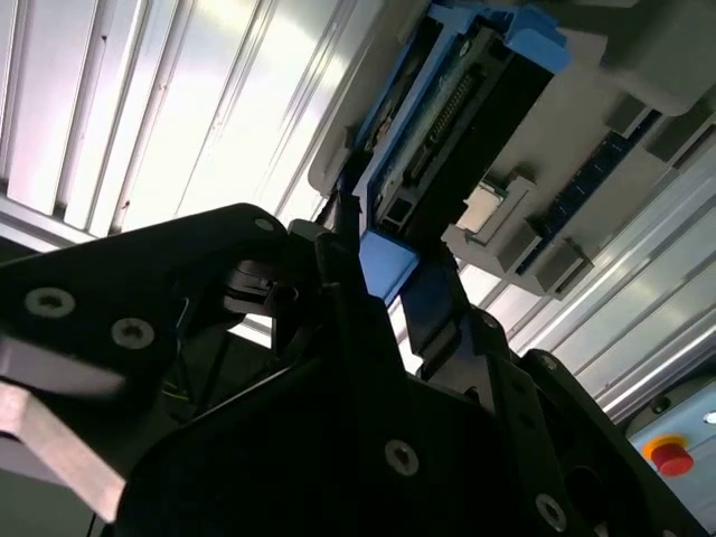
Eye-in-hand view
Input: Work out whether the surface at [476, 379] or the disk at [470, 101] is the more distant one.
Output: the disk at [470, 101]
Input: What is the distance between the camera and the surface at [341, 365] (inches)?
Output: 3.1 inches
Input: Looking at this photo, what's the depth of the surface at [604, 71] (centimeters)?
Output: 14.1 centimeters
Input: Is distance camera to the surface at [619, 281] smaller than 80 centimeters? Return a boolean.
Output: true
